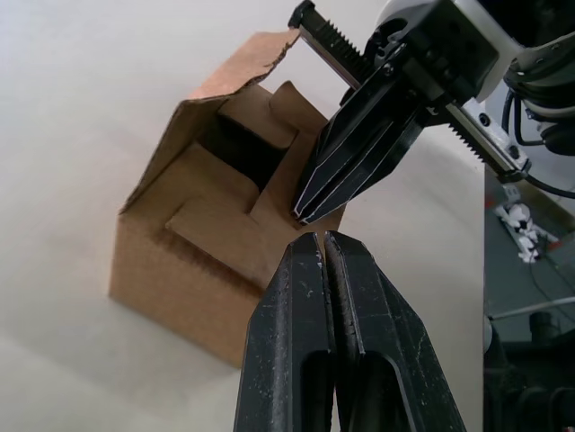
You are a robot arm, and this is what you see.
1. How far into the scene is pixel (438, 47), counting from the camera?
The camera is 14.5 cm from pixel (438, 47).
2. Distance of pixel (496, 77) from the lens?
Roughly 15.2 cm from the viewpoint.
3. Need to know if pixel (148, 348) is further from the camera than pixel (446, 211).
no
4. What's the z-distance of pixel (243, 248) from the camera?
Estimated at 11.5 cm.
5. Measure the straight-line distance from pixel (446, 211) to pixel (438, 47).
Around 16.8 cm, point to point.
